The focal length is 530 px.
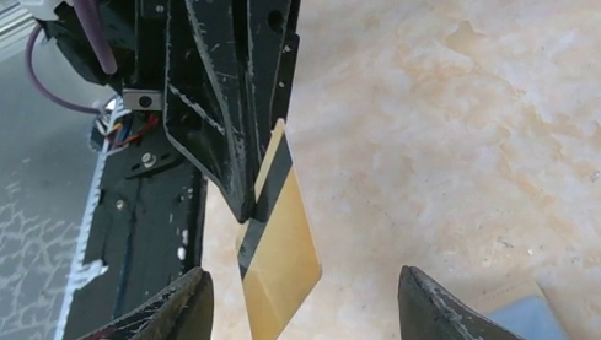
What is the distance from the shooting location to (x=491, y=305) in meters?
0.30

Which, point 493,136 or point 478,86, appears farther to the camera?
point 478,86

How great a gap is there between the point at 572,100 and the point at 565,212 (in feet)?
0.29

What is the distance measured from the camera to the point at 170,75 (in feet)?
0.77

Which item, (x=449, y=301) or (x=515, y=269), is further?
(x=515, y=269)

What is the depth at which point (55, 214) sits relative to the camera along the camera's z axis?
550 mm

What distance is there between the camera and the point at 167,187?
49.9 centimetres

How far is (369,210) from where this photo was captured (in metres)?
0.38

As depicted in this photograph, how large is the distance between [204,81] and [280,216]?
9.2 cm

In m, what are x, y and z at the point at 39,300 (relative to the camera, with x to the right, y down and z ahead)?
(-0.238, 0.119, 0.485)

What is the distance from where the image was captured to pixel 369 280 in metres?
0.35

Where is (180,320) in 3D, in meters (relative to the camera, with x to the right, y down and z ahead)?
(-0.024, 0.031, 0.107)

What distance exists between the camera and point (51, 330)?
45.5cm

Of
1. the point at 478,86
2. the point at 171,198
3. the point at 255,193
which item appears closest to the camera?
the point at 255,193

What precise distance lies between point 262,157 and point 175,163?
325 millimetres

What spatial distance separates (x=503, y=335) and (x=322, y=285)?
278 mm

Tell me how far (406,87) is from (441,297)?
1.107 feet

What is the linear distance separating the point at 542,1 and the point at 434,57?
0.09 metres

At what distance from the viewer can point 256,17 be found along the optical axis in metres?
0.21

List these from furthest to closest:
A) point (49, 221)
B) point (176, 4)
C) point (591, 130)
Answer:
point (49, 221) > point (591, 130) > point (176, 4)

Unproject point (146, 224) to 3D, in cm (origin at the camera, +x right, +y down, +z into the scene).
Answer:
(-13.8, 4.9, 48.2)

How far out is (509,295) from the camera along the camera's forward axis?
29.9 cm

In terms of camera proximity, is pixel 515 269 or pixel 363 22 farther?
pixel 363 22
